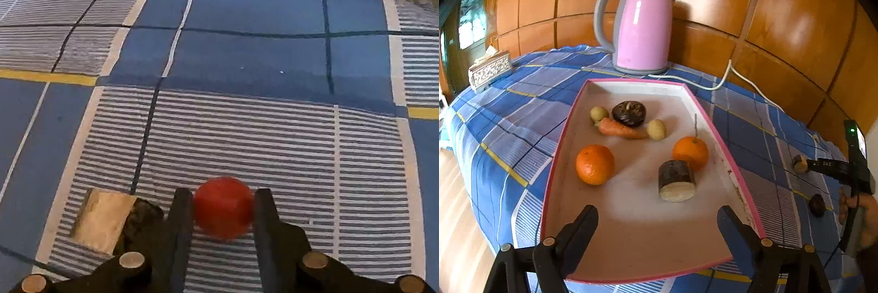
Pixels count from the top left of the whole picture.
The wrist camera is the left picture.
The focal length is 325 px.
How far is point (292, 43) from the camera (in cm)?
18.6
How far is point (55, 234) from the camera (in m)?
0.13
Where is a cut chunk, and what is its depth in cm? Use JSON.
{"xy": [106, 219], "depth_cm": 10.7}
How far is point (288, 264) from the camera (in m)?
0.08
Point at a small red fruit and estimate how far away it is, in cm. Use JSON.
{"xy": [224, 208], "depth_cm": 11.9}
